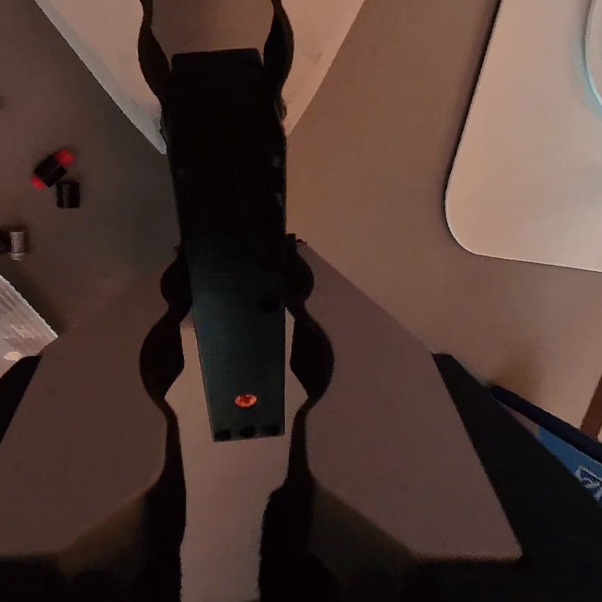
1. How far off is pixel (351, 537) from whoever took this picture?
A. 2.8 inches
B. 16.5 inches
C. 9.1 inches
D. 5.0 inches
A.
2. Are the camera and pixel (372, 210) separated by more than 20 inches?
A. Yes
B. No
B.
3. Can you tell me which is farther away, pixel (480, 508) or pixel (458, 312)?
A. pixel (458, 312)
B. pixel (480, 508)
A.
4. Next, the distance between pixel (458, 312) and pixel (372, 210).
A. 14.1 inches
B. 1.4 inches
C. 3.0 inches
D. 6.5 inches
C.
